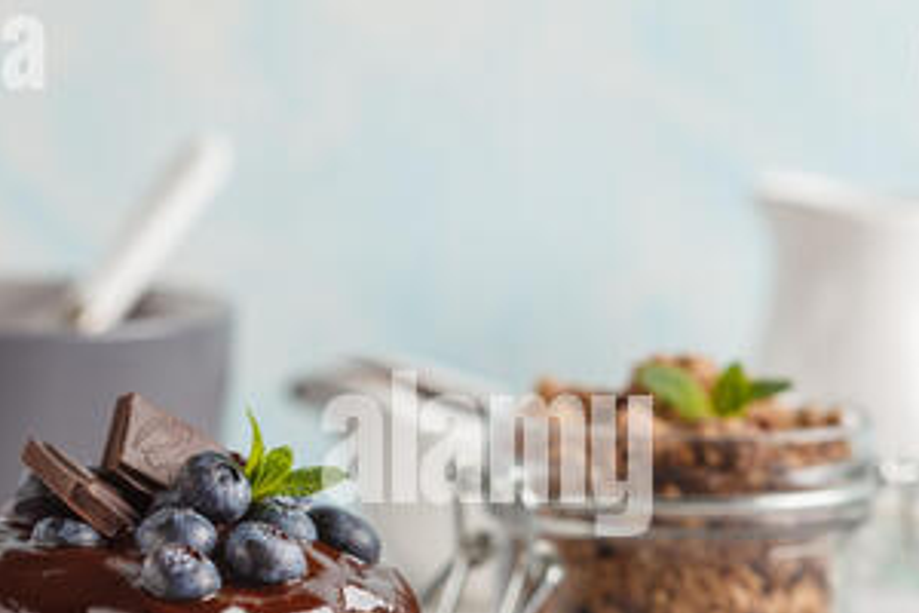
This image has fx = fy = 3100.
Checking the white spoon against the glass jar, the one with less depth is the glass jar.
Checking the white ceramic pitcher against the chocolate chunk at (151, 442), the one with less depth is the chocolate chunk.
Checking pixel (840, 16) against pixel (813, 525), the one with less depth is pixel (813, 525).
Checking pixel (669, 96) against pixel (528, 427), the one with less depth is pixel (528, 427).
The estimated distance from the glass jar at (690, 583) to the white spoon at (151, 237) is nineteen centimetres.
The actual distance between pixel (528, 427) and the white ceramic pitcher at (914, 320) is close to nineteen centimetres.
